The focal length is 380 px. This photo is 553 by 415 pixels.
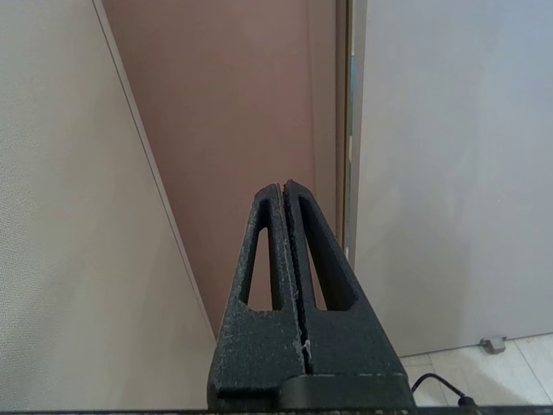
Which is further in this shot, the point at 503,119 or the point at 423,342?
the point at 423,342

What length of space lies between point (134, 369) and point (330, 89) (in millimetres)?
468

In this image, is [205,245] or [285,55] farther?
[205,245]

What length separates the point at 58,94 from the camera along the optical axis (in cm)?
30.9

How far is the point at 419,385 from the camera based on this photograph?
31.08 inches

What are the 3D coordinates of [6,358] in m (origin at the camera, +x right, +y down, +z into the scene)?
(-0.166, 0.093, 0.214)

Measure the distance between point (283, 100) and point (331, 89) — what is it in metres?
0.076

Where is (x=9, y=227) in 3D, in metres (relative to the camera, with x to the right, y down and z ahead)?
(-0.177, 0.014, 0.233)

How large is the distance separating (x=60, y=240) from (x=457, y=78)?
491 millimetres

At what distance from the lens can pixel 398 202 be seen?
0.599 metres

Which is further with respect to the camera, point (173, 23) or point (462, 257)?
point (462, 257)

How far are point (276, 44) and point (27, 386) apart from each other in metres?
0.500

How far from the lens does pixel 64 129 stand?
1.026 ft

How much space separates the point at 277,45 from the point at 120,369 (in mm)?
466

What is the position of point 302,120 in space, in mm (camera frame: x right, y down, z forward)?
(42, -141, 612)

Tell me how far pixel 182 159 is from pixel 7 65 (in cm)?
39.8

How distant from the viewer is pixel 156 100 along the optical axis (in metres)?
0.584

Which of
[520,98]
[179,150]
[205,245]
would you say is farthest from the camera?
[205,245]

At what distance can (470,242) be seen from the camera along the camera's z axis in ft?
2.172

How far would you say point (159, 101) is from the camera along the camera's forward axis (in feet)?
1.921

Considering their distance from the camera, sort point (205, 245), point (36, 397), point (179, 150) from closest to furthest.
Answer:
1. point (36, 397)
2. point (179, 150)
3. point (205, 245)

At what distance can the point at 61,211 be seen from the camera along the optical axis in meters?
0.293

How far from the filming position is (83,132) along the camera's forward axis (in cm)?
34.6
